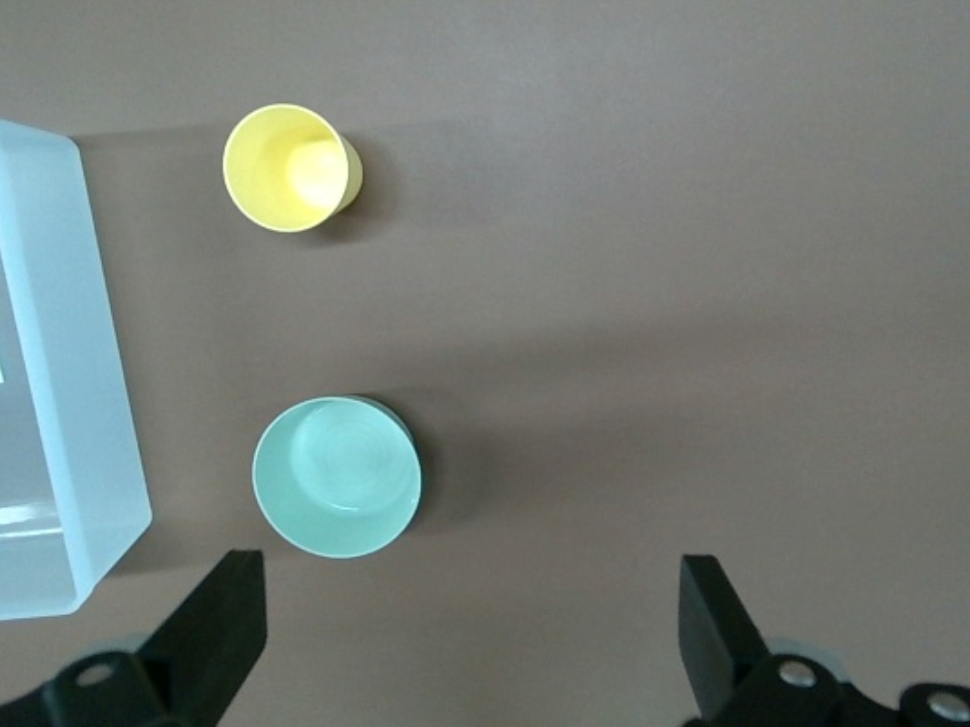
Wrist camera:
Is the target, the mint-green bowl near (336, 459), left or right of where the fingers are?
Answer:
To bring the tool in line with the mint-green bowl near (336, 459), nudge it left.
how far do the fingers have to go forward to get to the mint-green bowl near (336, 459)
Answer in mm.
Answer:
The forward distance from the fingertips along the gripper's pointing direction to the mint-green bowl near (336, 459) is 365 millimeters.
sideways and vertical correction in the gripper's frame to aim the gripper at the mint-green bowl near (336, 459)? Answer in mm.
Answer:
To center the mint-green bowl near (336, 459) on the tool axis, the gripper moves 131 millimeters to the left and 92 millimeters down.
